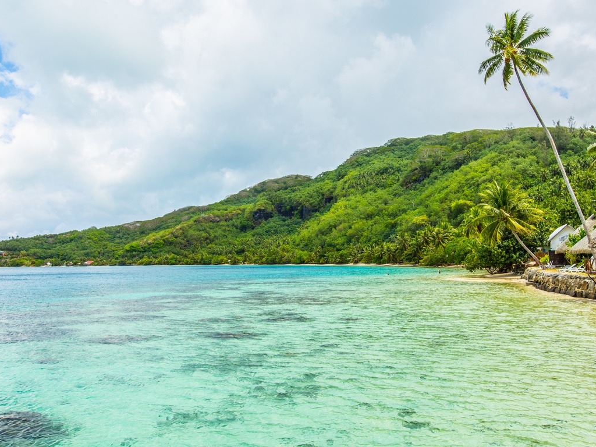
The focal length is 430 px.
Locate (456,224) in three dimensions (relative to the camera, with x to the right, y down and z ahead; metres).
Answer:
(28.95, 0.31, 77.59)

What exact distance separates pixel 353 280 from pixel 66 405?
33905 mm

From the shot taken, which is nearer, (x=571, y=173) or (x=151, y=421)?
(x=151, y=421)

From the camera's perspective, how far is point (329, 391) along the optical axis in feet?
22.0

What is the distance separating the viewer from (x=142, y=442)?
5.26 m

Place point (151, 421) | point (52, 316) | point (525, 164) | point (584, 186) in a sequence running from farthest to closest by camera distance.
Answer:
1. point (525, 164)
2. point (584, 186)
3. point (52, 316)
4. point (151, 421)

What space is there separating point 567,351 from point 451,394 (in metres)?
4.04

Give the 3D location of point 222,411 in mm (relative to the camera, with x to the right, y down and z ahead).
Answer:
(-1080, 2700, 6119)

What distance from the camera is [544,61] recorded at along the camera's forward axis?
65.4ft

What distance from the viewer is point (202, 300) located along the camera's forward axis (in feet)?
79.0

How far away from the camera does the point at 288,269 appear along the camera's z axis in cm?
7927

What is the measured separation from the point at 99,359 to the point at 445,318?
1034 cm

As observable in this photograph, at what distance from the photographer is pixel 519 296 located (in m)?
20.1

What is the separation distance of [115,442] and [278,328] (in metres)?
8.07

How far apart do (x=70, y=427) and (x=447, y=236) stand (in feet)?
205

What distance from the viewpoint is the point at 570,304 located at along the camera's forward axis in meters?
16.9

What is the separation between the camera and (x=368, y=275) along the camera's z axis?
49.9 meters

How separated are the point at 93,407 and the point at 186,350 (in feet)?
12.9

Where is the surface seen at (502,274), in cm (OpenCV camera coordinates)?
(1843, 461, 3825)

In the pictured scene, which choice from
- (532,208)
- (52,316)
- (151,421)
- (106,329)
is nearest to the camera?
(151,421)

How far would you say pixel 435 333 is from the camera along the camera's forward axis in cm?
1141

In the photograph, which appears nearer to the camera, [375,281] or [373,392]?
[373,392]

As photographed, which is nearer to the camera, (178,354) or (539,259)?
(178,354)
